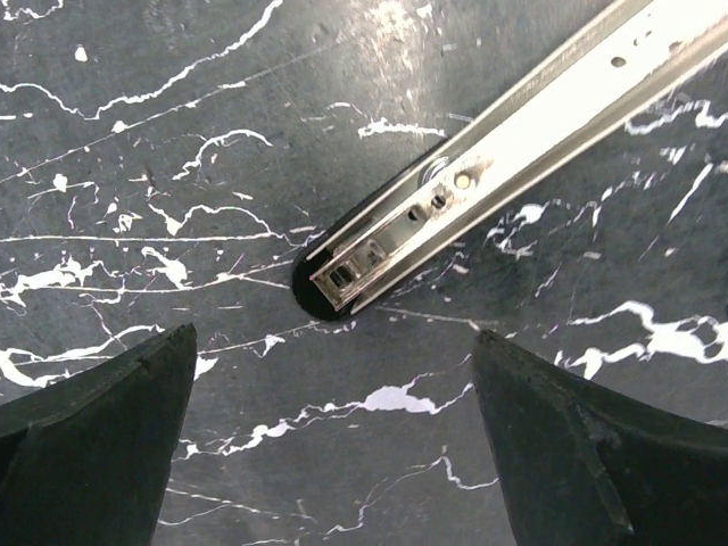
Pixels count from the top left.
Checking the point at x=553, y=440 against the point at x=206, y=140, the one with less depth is the point at x=553, y=440.
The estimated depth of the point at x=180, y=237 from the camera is 0.183 metres.
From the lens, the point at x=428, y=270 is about 0.170 metres away.
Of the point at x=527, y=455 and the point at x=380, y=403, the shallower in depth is the point at x=527, y=455.
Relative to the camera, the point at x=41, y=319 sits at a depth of 0.209 metres.
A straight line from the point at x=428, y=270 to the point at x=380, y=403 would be 0.058 metres long.
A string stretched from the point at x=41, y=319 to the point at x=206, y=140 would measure 0.117 metres.
